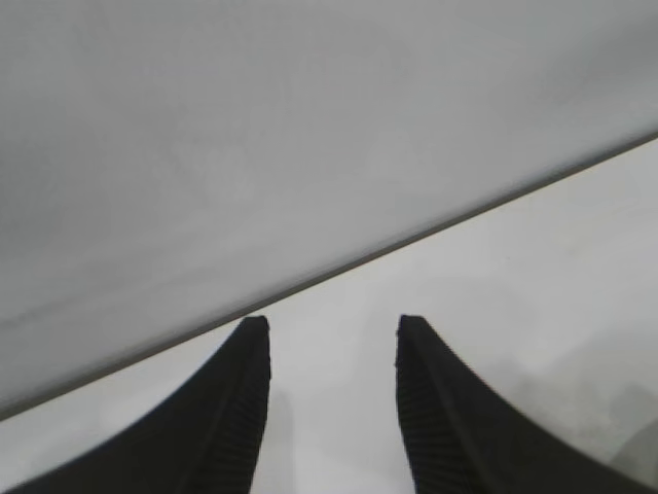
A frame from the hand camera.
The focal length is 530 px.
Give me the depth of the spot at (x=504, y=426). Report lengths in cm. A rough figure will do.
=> approximately 8 centimeters
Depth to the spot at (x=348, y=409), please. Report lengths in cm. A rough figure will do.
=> approximately 30 centimeters
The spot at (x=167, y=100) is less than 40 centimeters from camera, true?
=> yes
